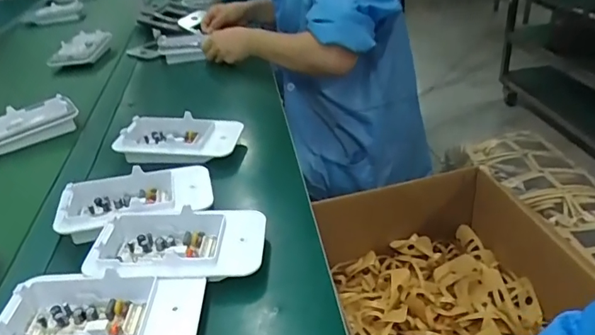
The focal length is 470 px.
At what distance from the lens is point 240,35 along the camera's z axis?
99.7 centimetres

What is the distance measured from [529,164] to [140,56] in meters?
1.181

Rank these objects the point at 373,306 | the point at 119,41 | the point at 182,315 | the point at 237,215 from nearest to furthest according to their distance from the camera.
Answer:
the point at 182,315 → the point at 237,215 → the point at 373,306 → the point at 119,41

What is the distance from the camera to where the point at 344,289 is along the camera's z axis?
1.052 meters

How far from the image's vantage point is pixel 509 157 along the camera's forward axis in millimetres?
1482

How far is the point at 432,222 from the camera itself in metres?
1.102

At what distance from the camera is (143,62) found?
111.3 centimetres

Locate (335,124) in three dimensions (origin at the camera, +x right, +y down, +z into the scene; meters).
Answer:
(0.090, -0.099, 1.099)

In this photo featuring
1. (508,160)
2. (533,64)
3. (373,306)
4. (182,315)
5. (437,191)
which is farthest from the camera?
(533,64)

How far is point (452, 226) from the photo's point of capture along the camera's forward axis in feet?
3.674

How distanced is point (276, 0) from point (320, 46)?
0.322 metres

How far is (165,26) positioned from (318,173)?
0.580 metres

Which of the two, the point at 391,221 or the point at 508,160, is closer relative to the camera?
the point at 391,221

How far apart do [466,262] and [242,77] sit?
62.5 centimetres

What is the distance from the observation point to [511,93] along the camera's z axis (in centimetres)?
233.4

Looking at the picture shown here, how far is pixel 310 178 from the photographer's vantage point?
1136 mm

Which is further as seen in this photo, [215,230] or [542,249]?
[542,249]

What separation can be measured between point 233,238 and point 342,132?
0.634 meters

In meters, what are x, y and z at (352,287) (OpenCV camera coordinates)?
(0.125, 0.269, 1.046)

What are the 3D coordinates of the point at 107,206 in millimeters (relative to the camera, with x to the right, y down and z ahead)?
(-234, 48, 597)

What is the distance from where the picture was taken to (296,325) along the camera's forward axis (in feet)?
1.413

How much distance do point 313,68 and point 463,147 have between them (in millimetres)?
771

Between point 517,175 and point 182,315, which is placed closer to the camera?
point 182,315
